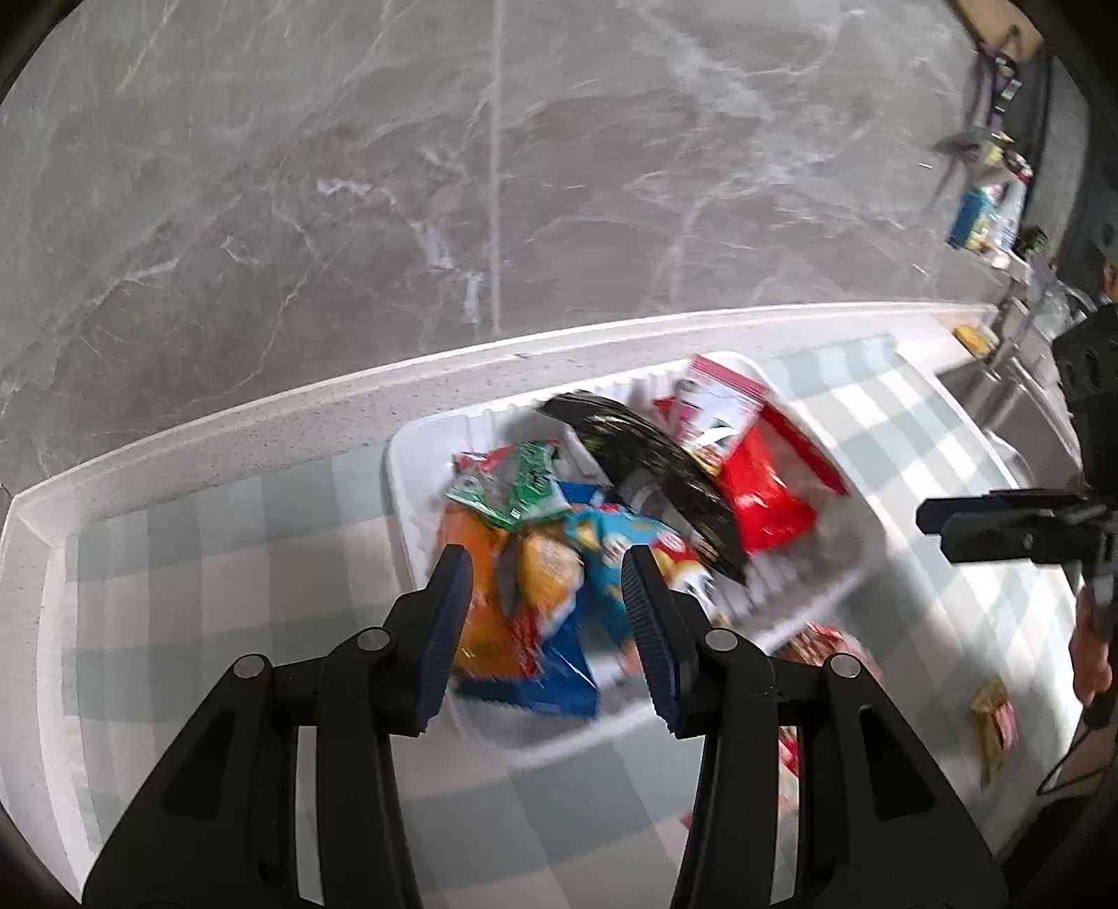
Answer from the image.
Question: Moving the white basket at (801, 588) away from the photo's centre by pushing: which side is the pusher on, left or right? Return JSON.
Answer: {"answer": "left"}

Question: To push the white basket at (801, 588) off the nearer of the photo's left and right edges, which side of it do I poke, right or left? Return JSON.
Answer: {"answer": "left"}

